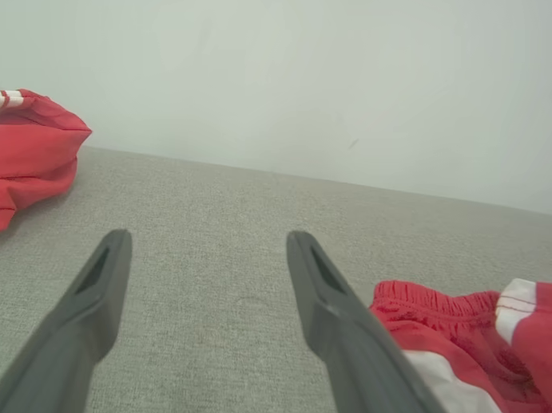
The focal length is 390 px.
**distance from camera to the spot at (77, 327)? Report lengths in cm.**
approximately 7.2 cm

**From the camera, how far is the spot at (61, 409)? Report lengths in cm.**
approximately 5.9 cm

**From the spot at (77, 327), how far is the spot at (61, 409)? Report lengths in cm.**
approximately 1.7 cm

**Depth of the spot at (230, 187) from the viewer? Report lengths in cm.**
approximately 40.5 cm

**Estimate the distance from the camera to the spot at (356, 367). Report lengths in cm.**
approximately 7.5 cm

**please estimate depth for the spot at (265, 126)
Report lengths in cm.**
approximately 64.4 cm

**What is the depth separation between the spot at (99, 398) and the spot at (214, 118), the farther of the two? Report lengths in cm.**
approximately 44.4 cm

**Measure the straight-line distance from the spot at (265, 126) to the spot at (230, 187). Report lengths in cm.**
approximately 26.4 cm

